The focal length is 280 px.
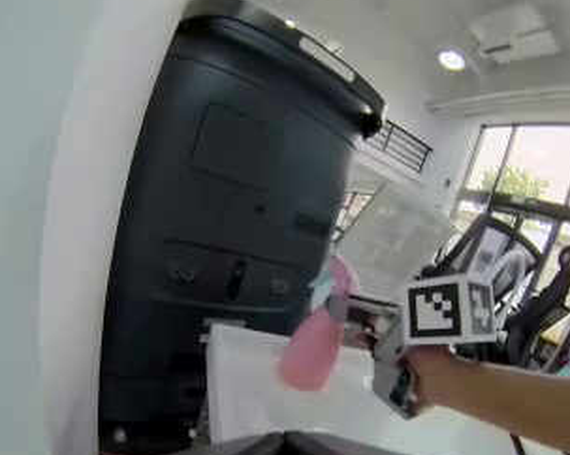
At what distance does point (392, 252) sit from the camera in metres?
0.95

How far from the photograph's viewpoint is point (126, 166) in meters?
0.39

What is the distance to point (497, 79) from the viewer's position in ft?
16.27

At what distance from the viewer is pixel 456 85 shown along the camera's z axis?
233.74 inches

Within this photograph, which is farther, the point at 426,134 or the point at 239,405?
the point at 426,134

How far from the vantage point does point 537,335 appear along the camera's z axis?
1.24 m

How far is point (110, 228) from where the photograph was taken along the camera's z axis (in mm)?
371

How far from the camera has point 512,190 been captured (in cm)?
502.4

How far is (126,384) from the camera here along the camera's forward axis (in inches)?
19.25

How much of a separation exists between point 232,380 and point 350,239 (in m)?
0.63

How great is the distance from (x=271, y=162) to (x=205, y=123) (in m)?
0.14

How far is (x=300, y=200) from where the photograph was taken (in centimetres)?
61.8

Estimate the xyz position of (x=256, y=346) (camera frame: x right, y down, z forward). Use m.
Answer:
(-0.045, 0.189, 0.421)

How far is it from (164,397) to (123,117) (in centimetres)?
56.9

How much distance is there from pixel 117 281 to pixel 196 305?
0.528ft

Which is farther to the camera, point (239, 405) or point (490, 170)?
point (490, 170)

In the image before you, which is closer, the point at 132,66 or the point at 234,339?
the point at 132,66

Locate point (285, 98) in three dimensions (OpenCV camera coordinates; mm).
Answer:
(1, -250, 550)

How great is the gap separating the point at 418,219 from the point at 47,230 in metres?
0.93

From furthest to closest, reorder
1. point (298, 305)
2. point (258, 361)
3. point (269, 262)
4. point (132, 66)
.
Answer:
point (298, 305) → point (269, 262) → point (258, 361) → point (132, 66)

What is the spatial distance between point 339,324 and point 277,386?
127mm

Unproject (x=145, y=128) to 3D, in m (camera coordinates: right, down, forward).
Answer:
(-0.230, -0.175, 0.456)

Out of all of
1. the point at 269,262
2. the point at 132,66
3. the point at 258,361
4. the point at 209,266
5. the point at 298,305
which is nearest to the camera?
the point at 132,66
